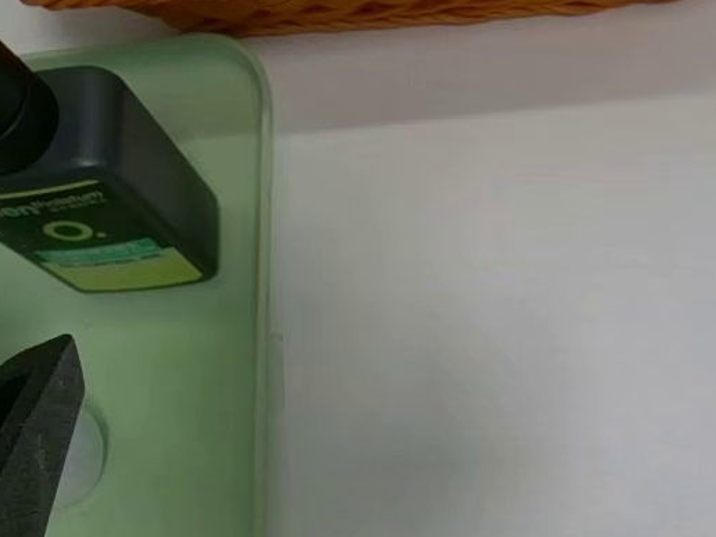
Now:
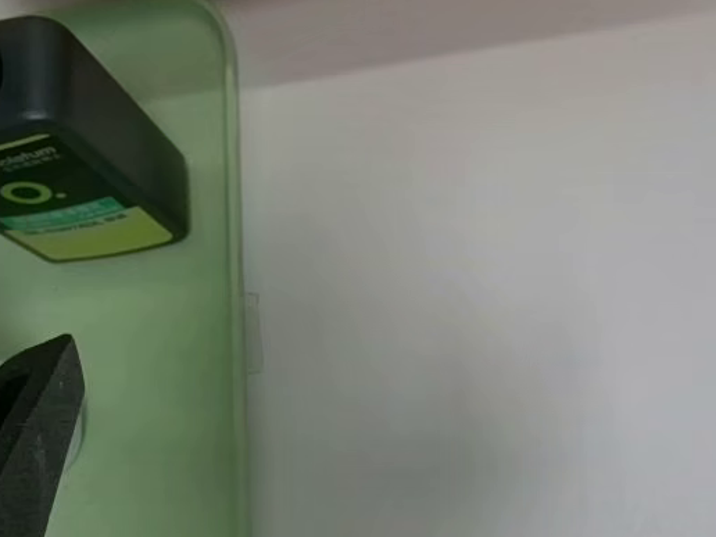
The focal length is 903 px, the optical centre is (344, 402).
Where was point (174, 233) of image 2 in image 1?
[203, 272]
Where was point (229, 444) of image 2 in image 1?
[248, 481]
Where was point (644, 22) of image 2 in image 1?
[668, 96]
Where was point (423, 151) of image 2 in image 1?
[450, 207]
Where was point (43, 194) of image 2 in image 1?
[84, 233]
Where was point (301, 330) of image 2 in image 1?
[323, 374]
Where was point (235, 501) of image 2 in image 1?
out of view
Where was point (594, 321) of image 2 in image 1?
[608, 381]
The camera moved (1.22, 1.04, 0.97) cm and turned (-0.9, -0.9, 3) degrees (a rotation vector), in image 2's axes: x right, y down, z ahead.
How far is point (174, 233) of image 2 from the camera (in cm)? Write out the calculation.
Same point in image 1: (203, 272)
Lens distortion: small
Corrected for the turn = (203, 272) rotated by (0.9, 0.9, -3) degrees = (210, 265)
Shift in x = 210 − 174 = 36 px
Pixels from centre = 210 − 344 = -134 px
Depth = (focal length × move right − pixels from centre × move ahead) / shift = (903 × 1.22 − (-134) × 0.97) / 36 = (1101.66 − (-129.98)) / 36 = 1231.64 / 36 = 34.2 cm
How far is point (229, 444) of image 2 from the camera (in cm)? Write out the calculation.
Same point in image 1: (248, 481)
Lens distortion: small
Corrected for the turn = (248, 481) rotated by (0.9, 0.9, -3) degrees = (266, 471)
Shift in x = 266 − 229 = 37 px
Pixels from centre = 266 − 344 = -78 px
Depth = (focal length × move right − pixels from centre × move ahead) / shift = (903 × 1.22 − (-78) × 0.97) / 37 = (1101.66 − (-75.66)) / 37 = 1177.32 / 37 = 31.8 cm
